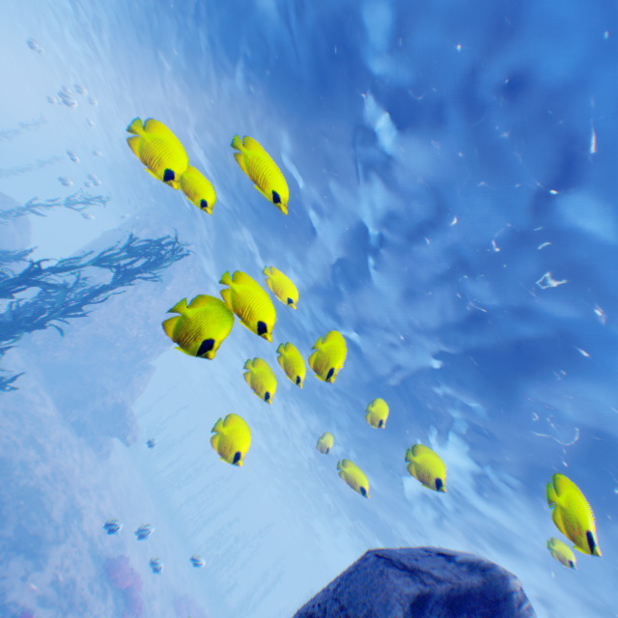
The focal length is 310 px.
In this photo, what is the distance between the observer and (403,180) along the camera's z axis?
8859 millimetres

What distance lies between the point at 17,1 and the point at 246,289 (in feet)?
174

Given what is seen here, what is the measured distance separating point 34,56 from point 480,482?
6198 centimetres

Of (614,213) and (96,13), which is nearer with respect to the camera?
(614,213)

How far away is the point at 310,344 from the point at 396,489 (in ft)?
32.2

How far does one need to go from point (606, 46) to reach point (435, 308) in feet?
21.8

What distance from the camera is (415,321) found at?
10953 mm

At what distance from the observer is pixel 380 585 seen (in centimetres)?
287

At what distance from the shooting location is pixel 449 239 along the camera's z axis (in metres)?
8.63

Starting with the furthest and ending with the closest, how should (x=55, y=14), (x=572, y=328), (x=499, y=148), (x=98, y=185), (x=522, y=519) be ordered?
(x=55, y=14) > (x=98, y=185) > (x=522, y=519) > (x=572, y=328) > (x=499, y=148)

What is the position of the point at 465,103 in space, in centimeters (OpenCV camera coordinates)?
(350, -458, 689)

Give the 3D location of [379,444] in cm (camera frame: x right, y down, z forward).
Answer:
(392, 748, 1705)

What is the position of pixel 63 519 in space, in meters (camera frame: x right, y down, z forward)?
(-9.41, 8.08, 11.83)

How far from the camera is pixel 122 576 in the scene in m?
12.6

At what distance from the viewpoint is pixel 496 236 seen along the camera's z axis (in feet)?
25.1

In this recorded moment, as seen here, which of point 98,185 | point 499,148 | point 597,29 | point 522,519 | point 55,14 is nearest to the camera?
point 597,29

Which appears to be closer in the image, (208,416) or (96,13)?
(96,13)

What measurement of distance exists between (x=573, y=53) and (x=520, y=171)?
1.97 metres

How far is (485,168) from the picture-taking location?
7.19 metres

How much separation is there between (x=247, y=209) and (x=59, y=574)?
15776 mm

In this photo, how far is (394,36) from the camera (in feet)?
24.1

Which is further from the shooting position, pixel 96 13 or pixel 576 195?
pixel 96 13

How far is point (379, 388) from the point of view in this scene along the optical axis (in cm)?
1462
